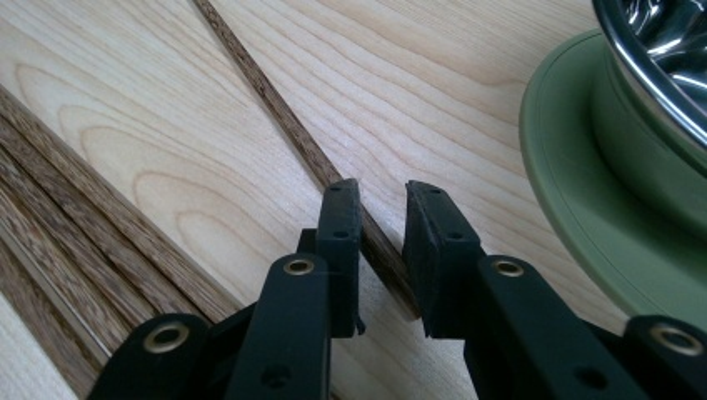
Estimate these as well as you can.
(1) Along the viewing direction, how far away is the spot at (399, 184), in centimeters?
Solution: It's 12.4 centimeters away.
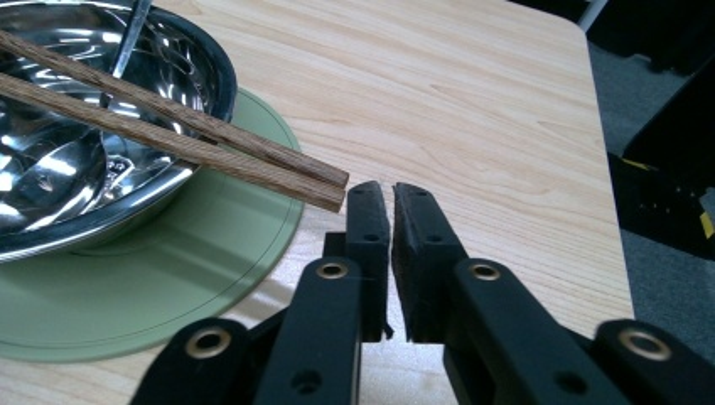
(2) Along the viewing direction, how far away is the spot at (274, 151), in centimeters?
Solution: It's 11.8 centimeters away.
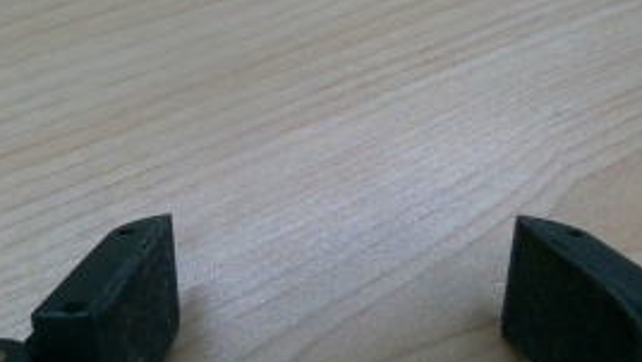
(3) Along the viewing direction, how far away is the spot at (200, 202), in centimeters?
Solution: It's 12.0 centimeters away.
